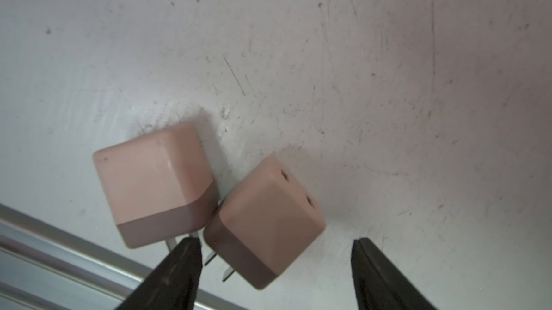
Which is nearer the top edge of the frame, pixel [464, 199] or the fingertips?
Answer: Pixel [464, 199]
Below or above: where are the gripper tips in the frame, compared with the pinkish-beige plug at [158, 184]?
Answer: Below
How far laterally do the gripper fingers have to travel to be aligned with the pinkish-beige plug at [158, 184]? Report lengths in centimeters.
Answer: Left: 5.5 centimeters
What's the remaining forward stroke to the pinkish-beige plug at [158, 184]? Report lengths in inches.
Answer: Approximately 0.4 inches
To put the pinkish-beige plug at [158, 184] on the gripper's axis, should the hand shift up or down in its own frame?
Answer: Up
